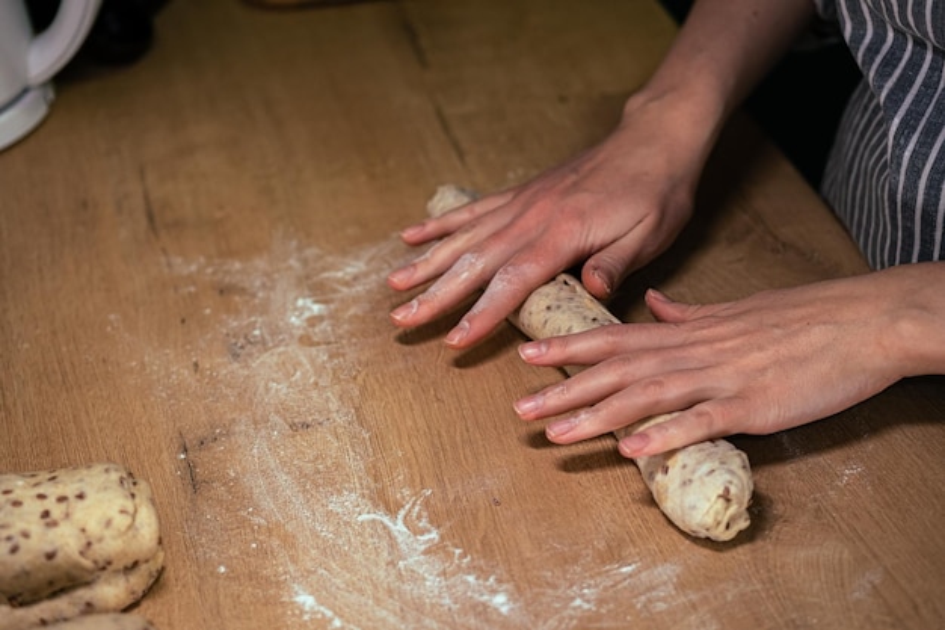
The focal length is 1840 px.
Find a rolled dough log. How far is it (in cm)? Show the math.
Location: (672, 475)
Endpoints: (446, 185), (738, 529)
Size in the image = √((738 - 446)² + (529 - 185)²) = 451 px
True size ≈ 22.0 cm
Depth = focal length × true size / size in the image = 1840 × 22.0 / 451 = 89.8 cm
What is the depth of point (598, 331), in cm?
94.6
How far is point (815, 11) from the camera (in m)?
1.129
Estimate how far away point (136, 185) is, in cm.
116.3
